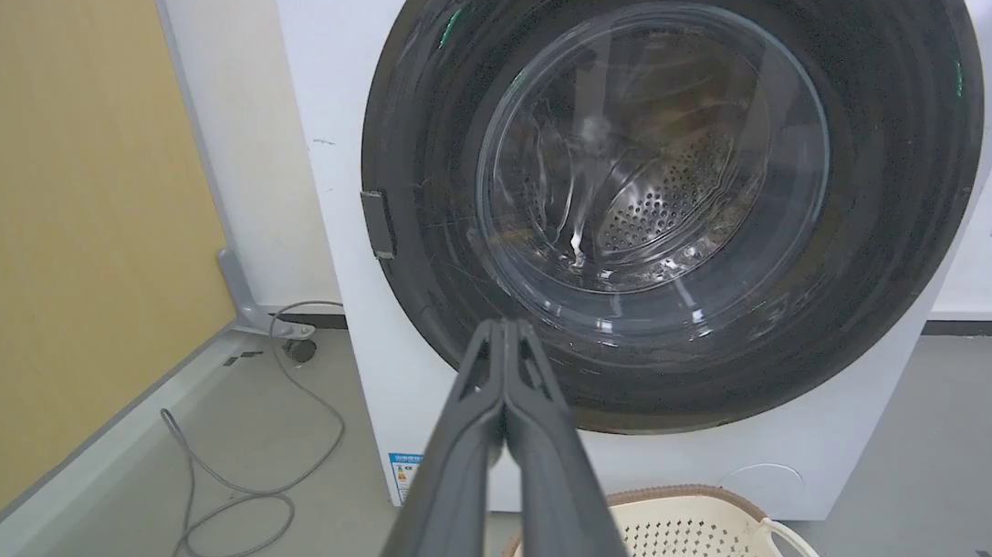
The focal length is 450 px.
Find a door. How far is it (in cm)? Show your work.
Position in the image: (882, 199)
Edge pixels: (365, 211), (964, 211)
Span in the image = 964 − 365 = 599 px
True span ≈ 48.9 cm
Distance = focal length × true span ÷ span in the image = 450 × 48.9 ÷ 599 = 36.7 cm
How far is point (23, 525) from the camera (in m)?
0.626
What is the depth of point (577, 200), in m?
0.463
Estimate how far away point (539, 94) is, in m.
0.392
